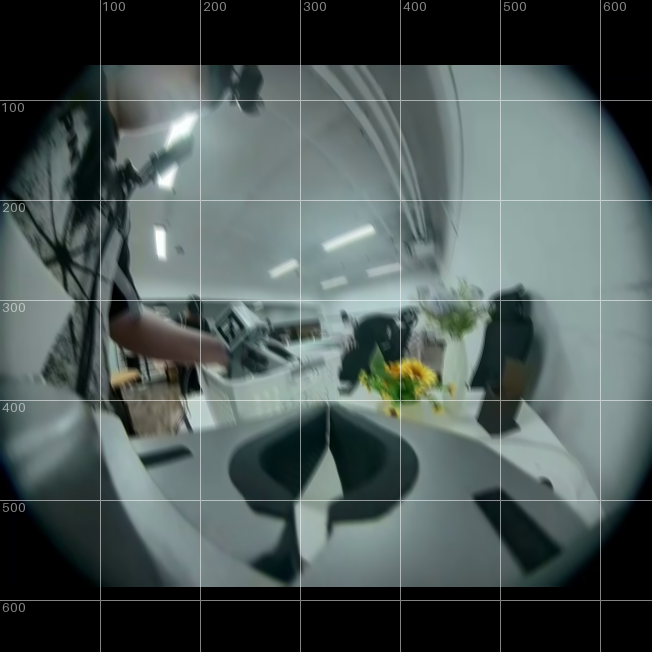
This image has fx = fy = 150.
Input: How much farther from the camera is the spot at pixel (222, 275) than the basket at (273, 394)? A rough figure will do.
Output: 436 cm
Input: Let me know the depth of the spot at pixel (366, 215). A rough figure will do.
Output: 316 cm
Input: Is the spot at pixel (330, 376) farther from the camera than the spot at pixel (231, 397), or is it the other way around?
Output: the spot at pixel (330, 376)
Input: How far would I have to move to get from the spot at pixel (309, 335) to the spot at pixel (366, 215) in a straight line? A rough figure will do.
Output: 442 cm
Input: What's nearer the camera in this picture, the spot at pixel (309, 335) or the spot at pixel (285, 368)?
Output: the spot at pixel (285, 368)
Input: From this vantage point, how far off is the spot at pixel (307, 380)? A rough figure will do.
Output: 27 cm
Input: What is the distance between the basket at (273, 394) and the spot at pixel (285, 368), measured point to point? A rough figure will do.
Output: 4 cm
